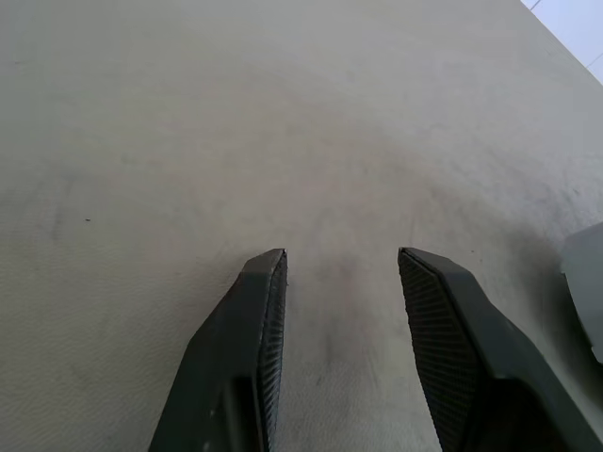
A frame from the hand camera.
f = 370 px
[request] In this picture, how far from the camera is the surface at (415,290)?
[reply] 9 centimetres
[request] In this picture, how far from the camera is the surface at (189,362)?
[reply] 6 centimetres
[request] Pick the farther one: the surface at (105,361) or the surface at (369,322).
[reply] the surface at (369,322)
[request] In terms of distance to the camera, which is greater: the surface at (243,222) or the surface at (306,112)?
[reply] the surface at (306,112)
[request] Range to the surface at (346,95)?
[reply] 18 centimetres
